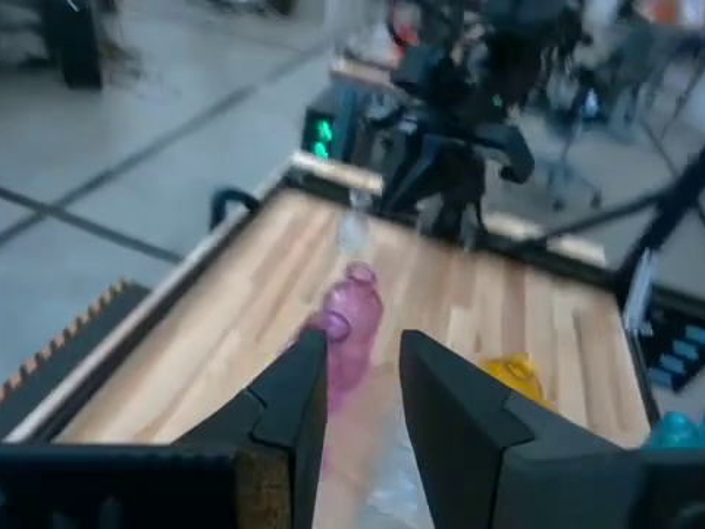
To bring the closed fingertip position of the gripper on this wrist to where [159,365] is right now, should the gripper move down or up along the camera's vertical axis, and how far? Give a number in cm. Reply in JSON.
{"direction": "down", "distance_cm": 11.5}

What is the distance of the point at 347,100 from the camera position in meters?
2.043

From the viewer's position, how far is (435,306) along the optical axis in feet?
2.774

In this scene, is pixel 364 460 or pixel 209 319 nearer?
pixel 364 460

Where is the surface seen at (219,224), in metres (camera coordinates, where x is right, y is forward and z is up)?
(-0.271, 0.955, 0.082)

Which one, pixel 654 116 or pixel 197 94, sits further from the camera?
pixel 654 116

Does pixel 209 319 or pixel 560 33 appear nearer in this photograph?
pixel 560 33

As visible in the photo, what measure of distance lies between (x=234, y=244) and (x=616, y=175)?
3.915 meters

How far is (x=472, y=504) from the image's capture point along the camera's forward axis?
0.069 metres

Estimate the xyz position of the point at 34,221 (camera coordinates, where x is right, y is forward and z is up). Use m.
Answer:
(-1.442, 2.065, 0.196)

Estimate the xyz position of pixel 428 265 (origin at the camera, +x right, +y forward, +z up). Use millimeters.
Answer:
(146, 942, -2)

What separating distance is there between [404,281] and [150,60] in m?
4.036

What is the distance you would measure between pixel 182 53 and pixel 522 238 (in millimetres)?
4186

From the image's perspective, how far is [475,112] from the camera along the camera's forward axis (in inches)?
16.74

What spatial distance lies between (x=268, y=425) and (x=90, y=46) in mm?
3917

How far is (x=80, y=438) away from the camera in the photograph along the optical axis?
519mm

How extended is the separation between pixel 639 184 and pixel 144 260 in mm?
3740

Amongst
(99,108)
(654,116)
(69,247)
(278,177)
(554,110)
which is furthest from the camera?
(654,116)

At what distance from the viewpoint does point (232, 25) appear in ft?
17.414

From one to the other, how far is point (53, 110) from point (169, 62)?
1.350m

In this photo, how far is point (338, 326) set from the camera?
39.0 cm

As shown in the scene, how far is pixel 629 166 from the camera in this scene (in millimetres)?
4185

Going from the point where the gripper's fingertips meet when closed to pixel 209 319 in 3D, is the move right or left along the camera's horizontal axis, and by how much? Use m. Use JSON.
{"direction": "left", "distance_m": 0.221}

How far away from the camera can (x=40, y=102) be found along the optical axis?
300.1 cm

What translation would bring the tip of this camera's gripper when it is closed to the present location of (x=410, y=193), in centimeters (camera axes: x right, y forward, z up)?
(4.9, 33.2, 8.5)

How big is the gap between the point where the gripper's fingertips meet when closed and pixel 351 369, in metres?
0.360

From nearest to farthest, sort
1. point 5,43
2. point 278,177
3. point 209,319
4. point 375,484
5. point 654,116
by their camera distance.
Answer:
point 375,484 < point 209,319 < point 278,177 < point 5,43 < point 654,116
